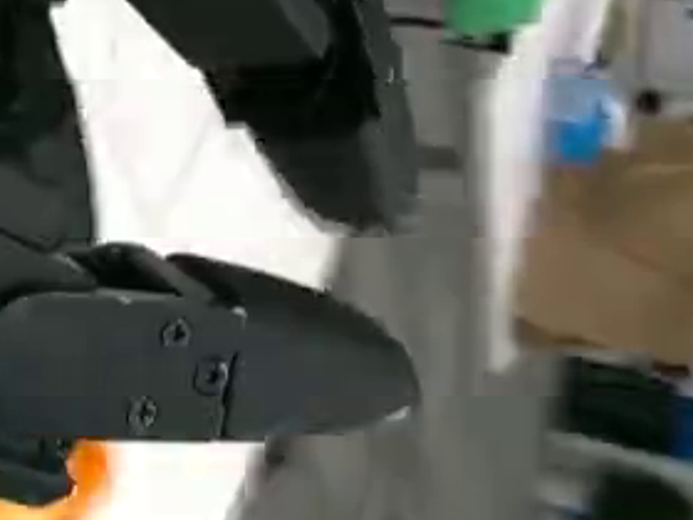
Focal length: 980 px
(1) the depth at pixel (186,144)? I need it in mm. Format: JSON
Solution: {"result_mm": 517}
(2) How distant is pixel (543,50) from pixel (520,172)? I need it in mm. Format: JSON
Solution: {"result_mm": 135}
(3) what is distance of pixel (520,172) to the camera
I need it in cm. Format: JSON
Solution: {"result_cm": 108}
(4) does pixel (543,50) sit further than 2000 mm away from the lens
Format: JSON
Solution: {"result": false}
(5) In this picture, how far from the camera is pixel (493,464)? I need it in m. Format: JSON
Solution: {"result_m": 4.41}
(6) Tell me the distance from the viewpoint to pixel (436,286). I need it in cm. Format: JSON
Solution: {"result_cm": 341}
